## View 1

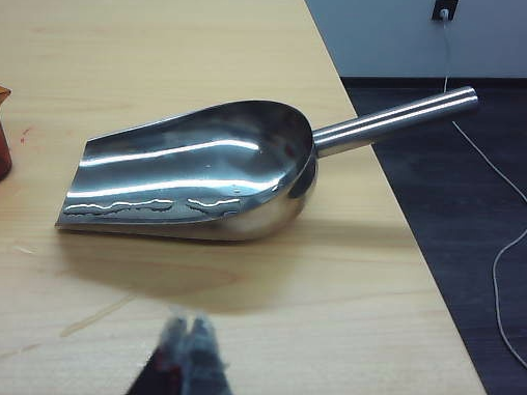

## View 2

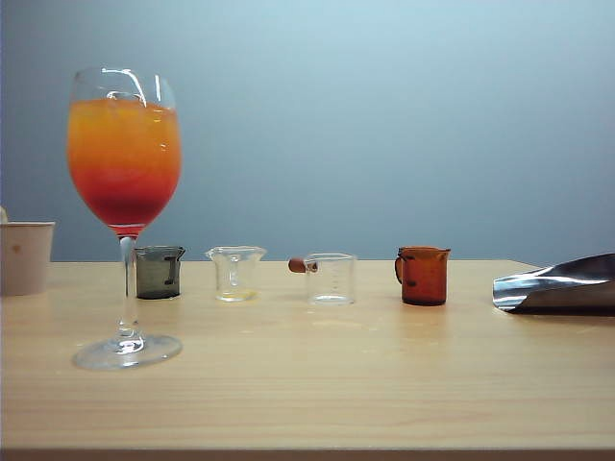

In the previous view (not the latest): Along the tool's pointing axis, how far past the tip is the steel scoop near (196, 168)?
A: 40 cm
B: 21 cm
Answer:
B
